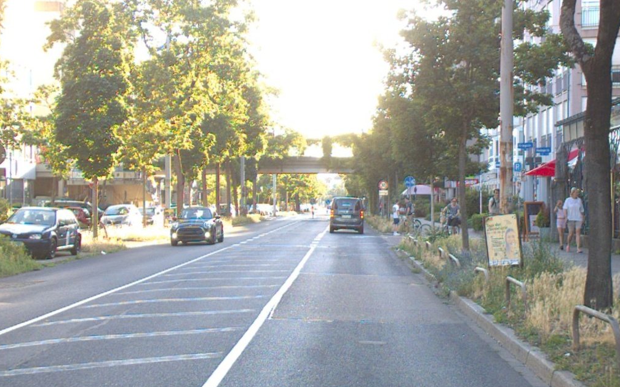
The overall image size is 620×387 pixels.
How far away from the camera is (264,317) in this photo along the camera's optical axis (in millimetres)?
13661

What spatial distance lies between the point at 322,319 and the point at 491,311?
2.36 metres

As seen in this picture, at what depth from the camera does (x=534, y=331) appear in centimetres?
1095

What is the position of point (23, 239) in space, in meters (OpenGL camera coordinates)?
(-8.09, -1.25, -28.77)

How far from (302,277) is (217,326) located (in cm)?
922

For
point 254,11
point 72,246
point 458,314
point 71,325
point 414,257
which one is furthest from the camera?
point 254,11

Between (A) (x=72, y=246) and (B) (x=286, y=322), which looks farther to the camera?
(A) (x=72, y=246)

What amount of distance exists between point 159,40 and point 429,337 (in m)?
46.5

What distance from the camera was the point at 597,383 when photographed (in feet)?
25.8

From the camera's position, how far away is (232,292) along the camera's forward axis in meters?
17.5

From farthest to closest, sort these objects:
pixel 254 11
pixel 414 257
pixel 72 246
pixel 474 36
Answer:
pixel 254 11 → pixel 72 246 → pixel 414 257 → pixel 474 36

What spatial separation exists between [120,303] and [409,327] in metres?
4.69

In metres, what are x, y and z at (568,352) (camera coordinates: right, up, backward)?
(2.47, -1.46, -9.35)

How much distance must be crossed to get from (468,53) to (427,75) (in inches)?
73.1

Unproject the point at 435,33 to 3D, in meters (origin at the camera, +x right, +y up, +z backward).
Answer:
(2.97, 3.62, -23.44)

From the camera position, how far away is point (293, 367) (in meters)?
9.59

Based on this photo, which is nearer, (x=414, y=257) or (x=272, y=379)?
(x=272, y=379)

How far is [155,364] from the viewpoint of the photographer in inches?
377

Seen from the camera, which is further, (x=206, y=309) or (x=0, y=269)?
(x=0, y=269)

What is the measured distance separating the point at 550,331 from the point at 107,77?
91.8 feet

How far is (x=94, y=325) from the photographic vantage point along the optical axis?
1258cm

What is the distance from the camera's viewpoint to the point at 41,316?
13971 millimetres

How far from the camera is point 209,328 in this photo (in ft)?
40.9
